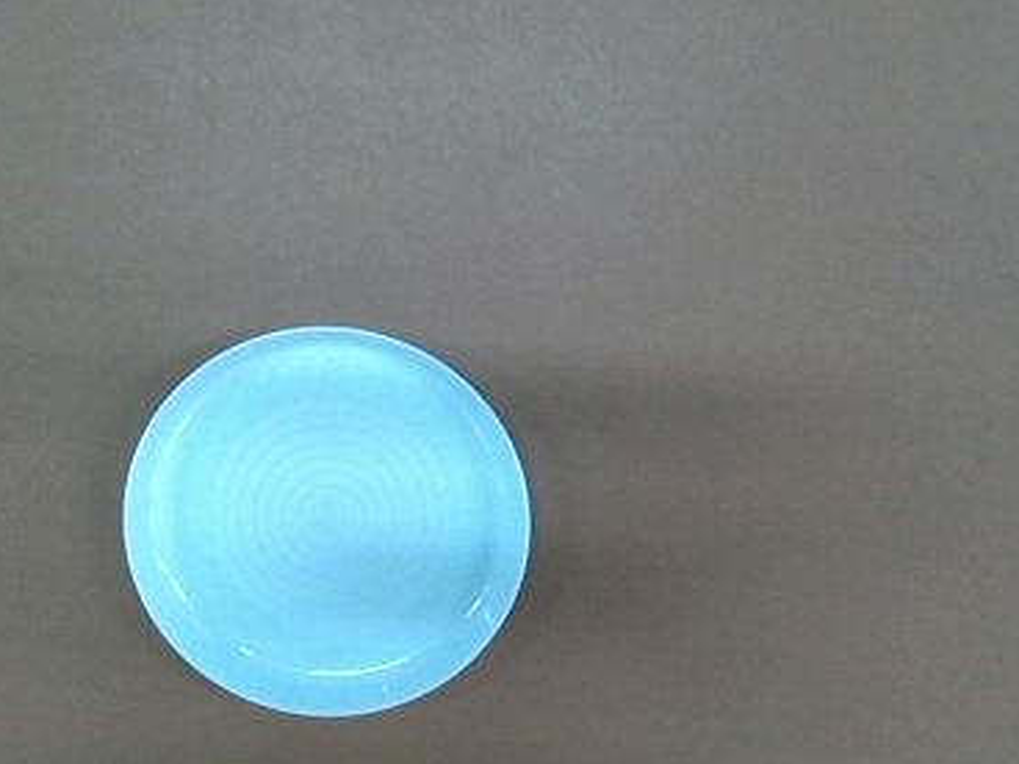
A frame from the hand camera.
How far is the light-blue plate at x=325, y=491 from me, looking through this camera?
~50.3 centimeters.

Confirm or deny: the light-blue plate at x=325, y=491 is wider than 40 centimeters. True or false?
False.

